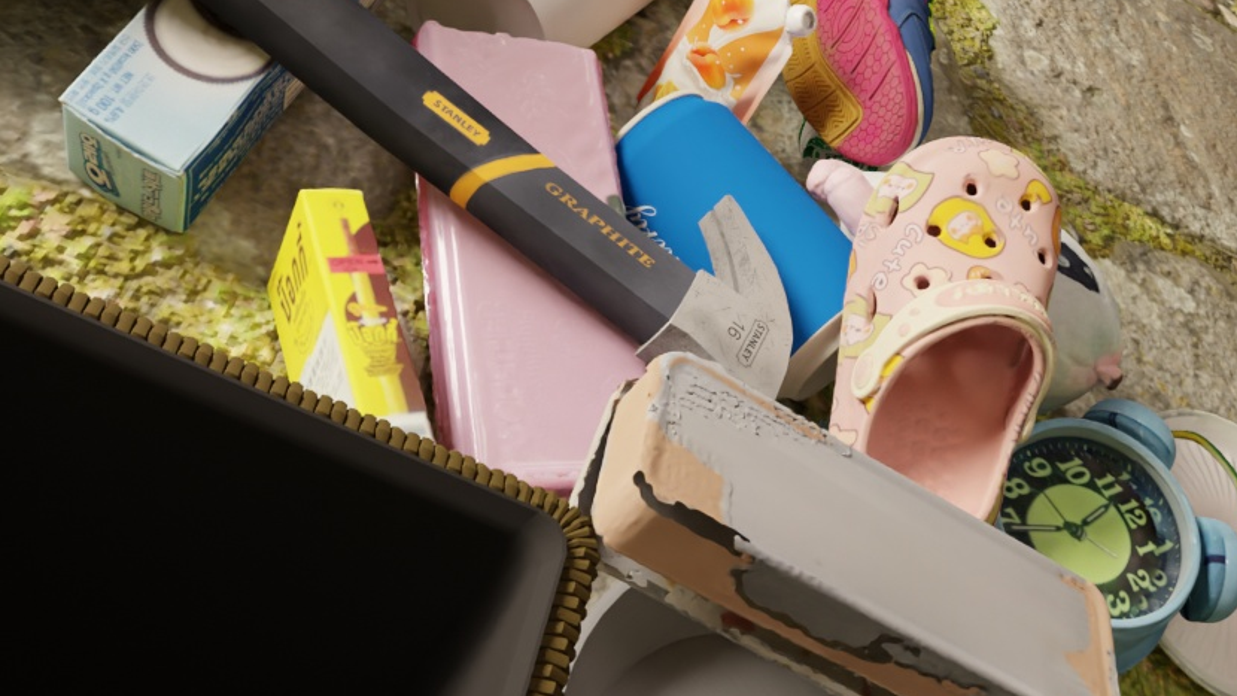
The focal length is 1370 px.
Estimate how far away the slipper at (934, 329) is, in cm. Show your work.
Opposite edges: (943, 137), (975, 518)
Real span parallel to the image plane ≈ 16.0 cm
Apparent span = √((975 − 943)² + (518 − 137)²) = 382 px
Depth = focal length × real span ÷ apparent span = 1370 × 16.0 ÷ 382 = 57.4 cm
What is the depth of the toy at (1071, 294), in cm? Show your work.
Opposite edges: (819, 161), (1080, 398)
Real span parallel to the image plane ≈ 17.7 cm
Apparent span = √((1080 − 819)² + (398 − 161)²) = 353 px
Depth = focal length × real span ÷ apparent span = 1370 × 17.7 ÷ 353 = 68.7 cm
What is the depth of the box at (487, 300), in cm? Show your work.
Opposite edges: (508, 36), (547, 491)
Real span parallel to the image plane ≈ 19.7 cm
Apparent span = √((547 − 508)² + (491 − 36)²) = 457 px
Depth = focal length × real span ÷ apparent span = 1370 × 19.7 ÷ 457 = 59.1 cm
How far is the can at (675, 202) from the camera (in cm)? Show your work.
Opposite edges: (626, 124), (831, 380)
Real span parallel to the image plane ≈ 15.8 cm
Apparent span = √((831 − 626)² + (380 − 124)²) = 328 px
Depth = focal length × real span ÷ apparent span = 1370 × 15.8 ÷ 328 = 66.0 cm
